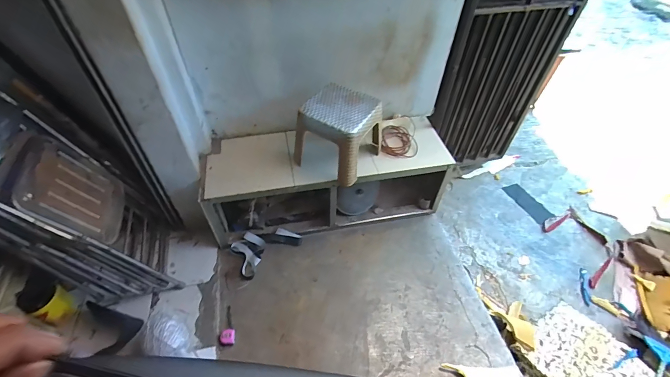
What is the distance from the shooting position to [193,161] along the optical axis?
1425mm

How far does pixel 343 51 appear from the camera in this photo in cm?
147.0

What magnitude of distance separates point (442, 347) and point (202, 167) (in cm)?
131.7

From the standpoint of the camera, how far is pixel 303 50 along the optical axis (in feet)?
4.828

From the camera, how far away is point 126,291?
1385 mm

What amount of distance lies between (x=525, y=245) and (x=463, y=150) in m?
0.682

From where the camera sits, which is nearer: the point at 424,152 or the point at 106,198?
the point at 106,198

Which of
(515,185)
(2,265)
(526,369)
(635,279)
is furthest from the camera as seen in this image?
(515,185)

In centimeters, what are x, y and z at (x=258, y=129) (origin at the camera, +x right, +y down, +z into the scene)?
(-39.6, -30.5, 165.6)

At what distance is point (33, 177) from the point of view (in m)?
1.022

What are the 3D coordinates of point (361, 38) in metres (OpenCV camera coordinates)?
(0.118, -0.671, 1.428)

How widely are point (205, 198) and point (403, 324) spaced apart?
1.028 metres

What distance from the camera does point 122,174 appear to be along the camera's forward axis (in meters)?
1.382

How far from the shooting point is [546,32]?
5.008 ft

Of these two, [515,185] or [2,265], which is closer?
[2,265]

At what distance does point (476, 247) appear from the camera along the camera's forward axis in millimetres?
1805

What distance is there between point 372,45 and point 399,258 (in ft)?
3.355

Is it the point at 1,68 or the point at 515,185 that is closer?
the point at 1,68

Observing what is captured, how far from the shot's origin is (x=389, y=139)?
164.3cm

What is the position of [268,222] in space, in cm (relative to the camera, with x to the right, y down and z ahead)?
(-34.7, 17.8, 165.8)

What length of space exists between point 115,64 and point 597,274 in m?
2.398

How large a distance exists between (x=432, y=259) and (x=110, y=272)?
1426 mm

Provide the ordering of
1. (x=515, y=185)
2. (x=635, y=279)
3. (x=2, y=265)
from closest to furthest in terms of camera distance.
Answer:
(x=2, y=265), (x=635, y=279), (x=515, y=185)
